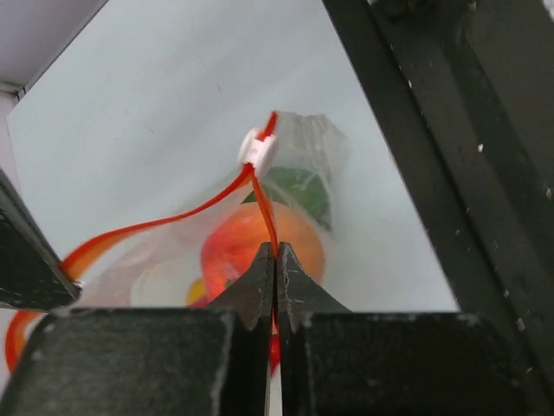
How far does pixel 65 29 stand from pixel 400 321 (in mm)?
852

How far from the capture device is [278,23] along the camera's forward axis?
16.02 inches

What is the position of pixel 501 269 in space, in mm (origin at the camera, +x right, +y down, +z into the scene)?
(195, 52, 295)

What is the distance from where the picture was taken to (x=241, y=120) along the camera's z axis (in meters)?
0.430

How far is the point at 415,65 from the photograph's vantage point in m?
0.329

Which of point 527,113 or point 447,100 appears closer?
point 527,113

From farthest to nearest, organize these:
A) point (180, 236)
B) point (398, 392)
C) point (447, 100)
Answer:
1. point (180, 236)
2. point (447, 100)
3. point (398, 392)

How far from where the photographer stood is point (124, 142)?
540 mm

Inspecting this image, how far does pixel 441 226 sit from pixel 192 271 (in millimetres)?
319

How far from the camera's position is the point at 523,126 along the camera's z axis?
28.6 cm

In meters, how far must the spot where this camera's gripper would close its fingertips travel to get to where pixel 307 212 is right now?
0.237

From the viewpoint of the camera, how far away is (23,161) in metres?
0.689

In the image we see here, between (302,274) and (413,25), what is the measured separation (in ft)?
1.067

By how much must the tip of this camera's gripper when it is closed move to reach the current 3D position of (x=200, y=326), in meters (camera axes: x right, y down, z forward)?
(-0.006, -0.006, -0.116)

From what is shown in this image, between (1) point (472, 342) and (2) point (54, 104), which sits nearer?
(1) point (472, 342)

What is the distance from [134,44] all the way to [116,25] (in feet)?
0.203

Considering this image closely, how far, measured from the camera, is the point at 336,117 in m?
0.372

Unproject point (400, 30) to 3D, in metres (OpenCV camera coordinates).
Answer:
(0.120, -0.180, 0.335)

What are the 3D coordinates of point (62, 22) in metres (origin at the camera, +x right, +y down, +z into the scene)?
(-0.422, -0.364, 0.651)

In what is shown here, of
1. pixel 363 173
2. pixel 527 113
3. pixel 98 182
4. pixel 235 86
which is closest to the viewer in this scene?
pixel 527 113

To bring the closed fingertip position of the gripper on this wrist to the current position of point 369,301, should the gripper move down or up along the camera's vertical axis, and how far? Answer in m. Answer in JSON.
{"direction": "down", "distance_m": 0.076}

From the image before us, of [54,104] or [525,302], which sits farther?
[54,104]

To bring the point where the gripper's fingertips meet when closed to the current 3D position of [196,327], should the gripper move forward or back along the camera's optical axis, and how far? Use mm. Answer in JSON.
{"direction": "back", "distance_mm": 116}

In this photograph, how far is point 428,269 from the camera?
32.6cm

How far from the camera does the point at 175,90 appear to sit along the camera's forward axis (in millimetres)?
487

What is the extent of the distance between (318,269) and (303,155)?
12.9cm

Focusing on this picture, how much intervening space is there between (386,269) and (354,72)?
0.694 feet
